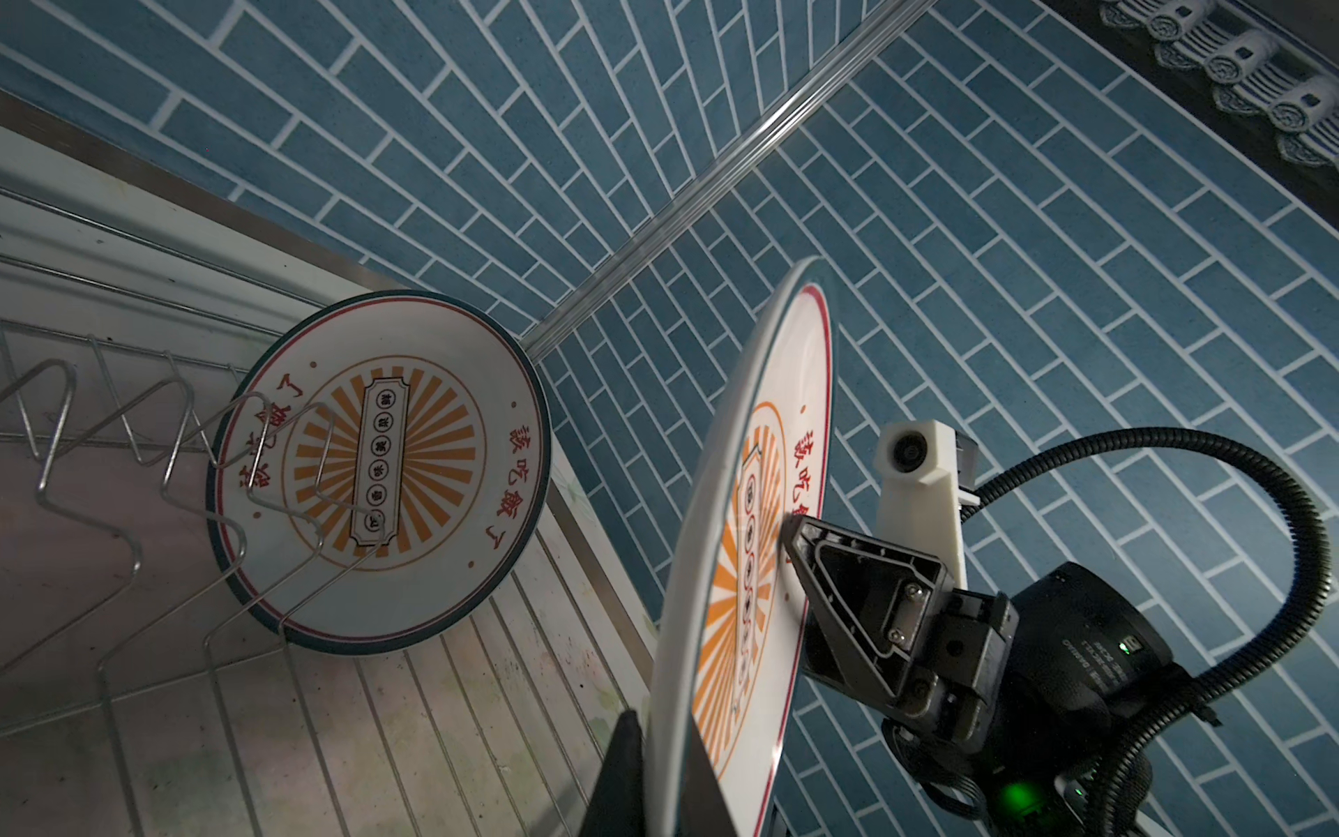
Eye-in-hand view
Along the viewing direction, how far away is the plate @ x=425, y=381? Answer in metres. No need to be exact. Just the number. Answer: 0.27
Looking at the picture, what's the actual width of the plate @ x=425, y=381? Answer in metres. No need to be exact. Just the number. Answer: 0.17
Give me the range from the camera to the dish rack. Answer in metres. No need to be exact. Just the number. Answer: 0.20
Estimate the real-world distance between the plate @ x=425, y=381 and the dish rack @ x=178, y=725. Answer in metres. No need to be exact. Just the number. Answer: 0.18
